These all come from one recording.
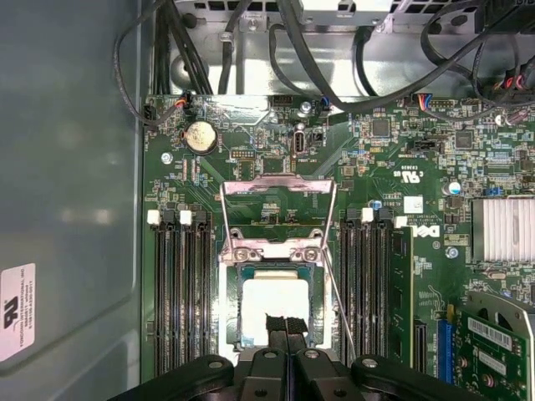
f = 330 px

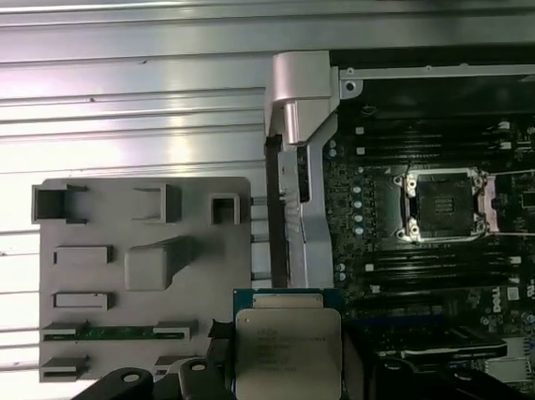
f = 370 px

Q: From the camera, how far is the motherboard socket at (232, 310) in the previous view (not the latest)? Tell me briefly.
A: It's roughly 22.3 cm from the lens.
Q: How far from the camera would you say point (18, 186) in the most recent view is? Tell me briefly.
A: Roughly 38.8 cm from the viewpoint.
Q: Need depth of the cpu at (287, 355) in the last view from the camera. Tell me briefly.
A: It's 15.0 cm away.
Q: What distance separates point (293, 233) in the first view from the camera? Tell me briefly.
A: Approximately 22.7 cm.
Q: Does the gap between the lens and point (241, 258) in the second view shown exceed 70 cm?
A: No
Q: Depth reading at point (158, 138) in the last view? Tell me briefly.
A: About 39.4 cm.
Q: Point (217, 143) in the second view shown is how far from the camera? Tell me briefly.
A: It's roughly 39.6 cm from the lens.
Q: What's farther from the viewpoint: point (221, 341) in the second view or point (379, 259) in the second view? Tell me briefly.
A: That would be point (379, 259) in the second view.
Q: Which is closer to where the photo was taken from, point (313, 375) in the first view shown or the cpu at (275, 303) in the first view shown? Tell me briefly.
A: Point (313, 375) in the first view shown is nearer.
